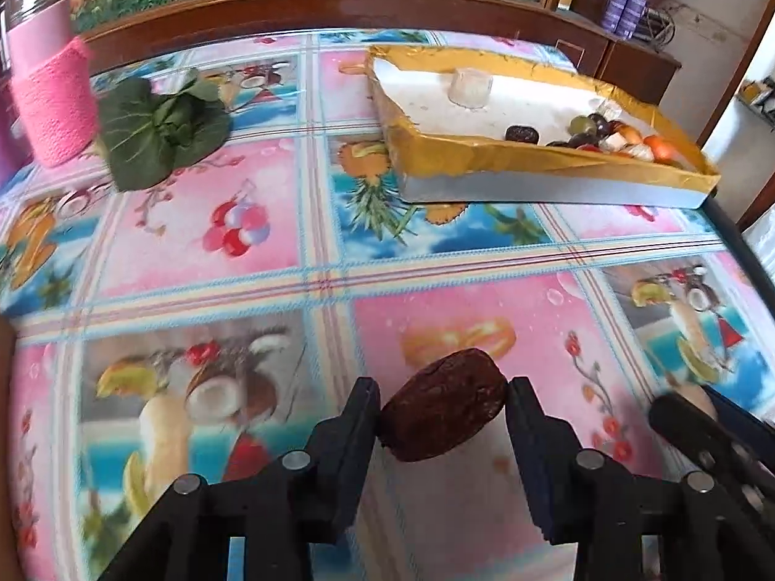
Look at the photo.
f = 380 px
Query: In a horizontally flipped, selfie-style version of this photo, is the gold-rimmed white tray at (543, 161) on the left or right?
A) left
B) right
Result: A
Query: Someone facing the camera is told to glance toward the gold-rimmed white tray at (543, 161). With 12 o'clock straight ahead, should they glance nearer 3 o'clock or 9 o'clock?
A) 3 o'clock
B) 9 o'clock
Result: B
